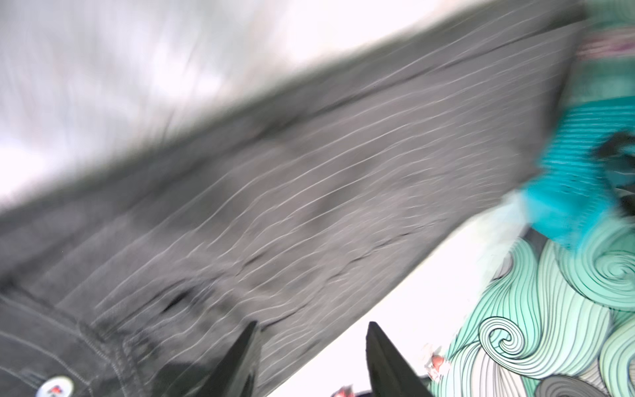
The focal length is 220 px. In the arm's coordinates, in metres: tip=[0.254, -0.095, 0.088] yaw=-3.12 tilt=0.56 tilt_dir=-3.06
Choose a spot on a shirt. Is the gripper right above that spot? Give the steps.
Shirt: at (309, 206)
Where the gripper would land: (248, 234)
Gap right in the picture ~ 0.048 m
Gap up in the picture ~ 0.010 m
Picture right, in the arm's axes = (cos(yaw), sin(yaw)) = (cos(-3.12), sin(-3.12)) = (-1.000, -0.022)
Picture up, in the arm's axes = (-sin(yaw), cos(yaw)) = (0.022, -1.000)
Move = gap right * picture right + gap up * picture up = 0.048 * (-1.000, -0.022) + 0.010 * (0.022, -1.000) = (-0.048, -0.011) m
Goal = tip + move = (0.254, -0.095) + (-0.048, -0.011) = (0.206, -0.106) m
Length of the move = sqrt((-0.048)**2 + (-0.011)**2) = 0.049 m
Lined up (within 0.02 m)? 0.049 >= 0.02, so no
